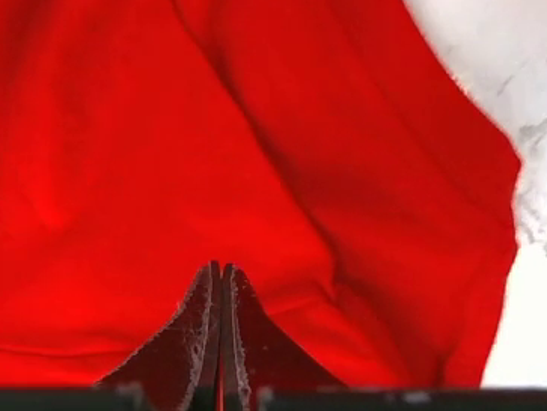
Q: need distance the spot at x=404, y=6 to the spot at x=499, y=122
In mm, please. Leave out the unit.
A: 46
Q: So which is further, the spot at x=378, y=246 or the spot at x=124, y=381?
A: spot at x=378, y=246
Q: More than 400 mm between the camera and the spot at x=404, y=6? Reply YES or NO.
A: NO
